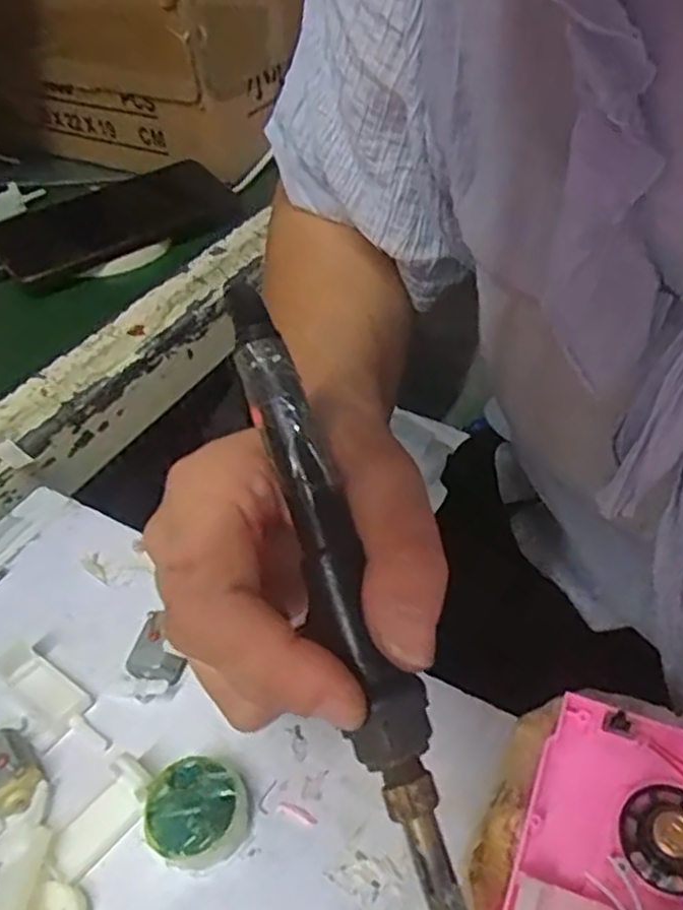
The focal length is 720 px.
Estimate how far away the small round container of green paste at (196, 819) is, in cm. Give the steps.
Edge pixels: (196, 755), (196, 869)
Actual size ≈ 3.9 cm
Size in the image = 869 − 755 = 114 px
Depth = focal length × actual size ÷ size in the image = 720 × 3.9 ÷ 114 = 24.6 cm
